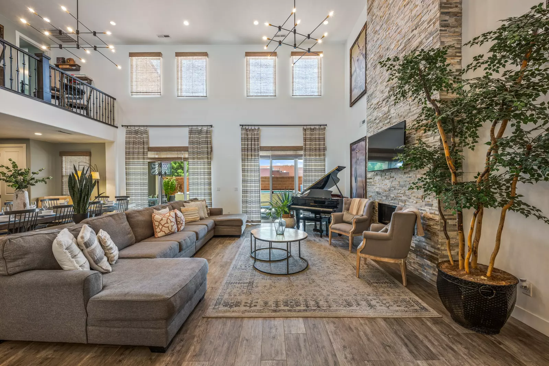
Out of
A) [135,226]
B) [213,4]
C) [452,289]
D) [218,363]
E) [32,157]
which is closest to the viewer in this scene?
[218,363]

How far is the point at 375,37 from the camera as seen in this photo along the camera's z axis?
14.4 ft

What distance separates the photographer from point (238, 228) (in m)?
5.14

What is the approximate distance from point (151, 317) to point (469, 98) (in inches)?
125

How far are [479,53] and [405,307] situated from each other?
296 cm

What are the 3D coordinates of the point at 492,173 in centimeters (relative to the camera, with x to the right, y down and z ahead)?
(231, -10, 232)

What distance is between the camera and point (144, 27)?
596 centimetres

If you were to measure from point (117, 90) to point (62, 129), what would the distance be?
2402mm

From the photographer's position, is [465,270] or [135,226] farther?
[135,226]

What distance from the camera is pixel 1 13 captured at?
5.46 meters

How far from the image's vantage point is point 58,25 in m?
5.87

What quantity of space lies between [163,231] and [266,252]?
6.02 feet

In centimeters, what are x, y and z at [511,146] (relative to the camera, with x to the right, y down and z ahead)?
(199, -31, 184)

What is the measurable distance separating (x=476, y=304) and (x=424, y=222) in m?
1.27

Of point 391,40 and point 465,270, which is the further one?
point 391,40

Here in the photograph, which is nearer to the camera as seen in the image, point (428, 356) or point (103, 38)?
point (428, 356)

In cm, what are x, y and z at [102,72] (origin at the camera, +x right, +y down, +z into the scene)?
(-533, -342, 680)

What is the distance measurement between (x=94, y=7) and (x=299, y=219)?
712 centimetres

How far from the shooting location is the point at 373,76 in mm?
4555

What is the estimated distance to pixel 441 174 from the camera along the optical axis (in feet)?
7.58

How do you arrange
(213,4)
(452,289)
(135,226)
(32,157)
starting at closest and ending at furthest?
(452,289) → (135,226) → (213,4) → (32,157)

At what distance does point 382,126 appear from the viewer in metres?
4.12

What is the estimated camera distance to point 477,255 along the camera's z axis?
6.88 ft
